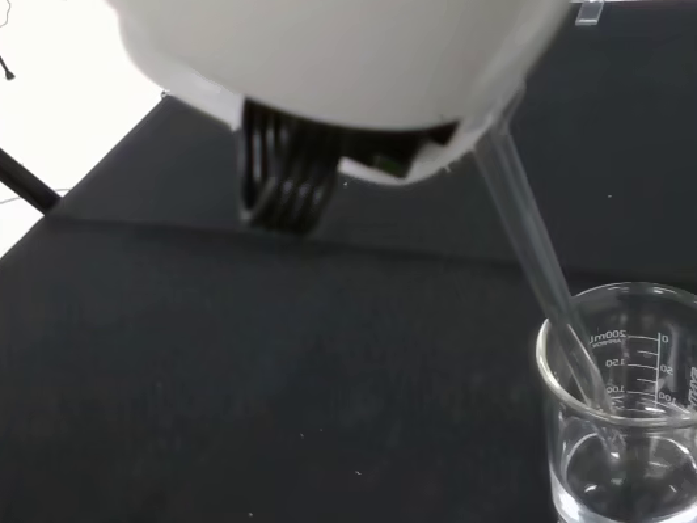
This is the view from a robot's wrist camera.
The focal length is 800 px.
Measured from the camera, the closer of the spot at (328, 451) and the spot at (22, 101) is the spot at (328, 451).
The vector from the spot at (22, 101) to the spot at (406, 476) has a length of 2.673m.
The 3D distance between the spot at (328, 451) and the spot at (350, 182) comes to 0.229m.
